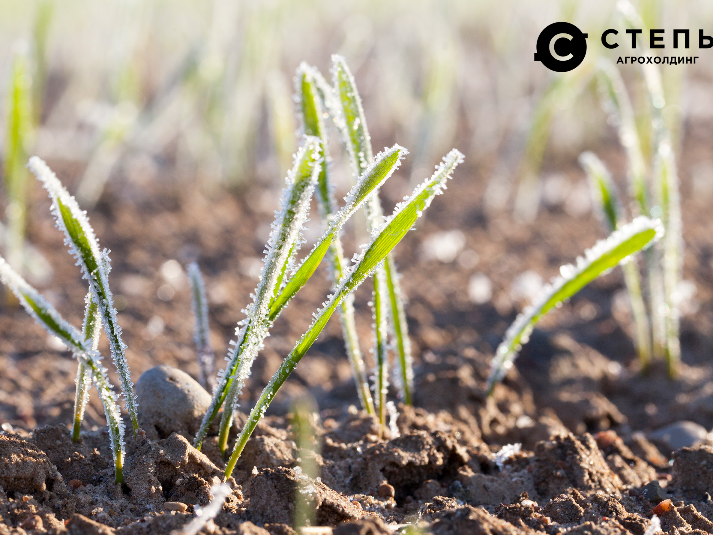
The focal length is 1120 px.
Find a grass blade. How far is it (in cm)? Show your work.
Position in the image: (390, 274)
Edges: (344, 58), (384, 420)
Span in the image = √((384 − 344)² + (420 − 58)²) = 364 px
True span ≈ 8.5 cm
Depth = focal length × true span / span in the image = 1120 × 8.5 / 364 = 26.2 cm
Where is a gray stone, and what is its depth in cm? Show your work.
Position in the image: (171, 403)
Edges: (142, 373), (197, 432)
Span in the image = √((197 − 142)² + (432 − 373)²) = 81 px
True span ≈ 1.9 cm
Depth = focal length × true span / span in the image = 1120 × 1.9 / 81 = 26.3 cm
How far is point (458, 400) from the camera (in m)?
0.294
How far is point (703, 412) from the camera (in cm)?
31.5
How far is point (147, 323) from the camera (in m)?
0.385
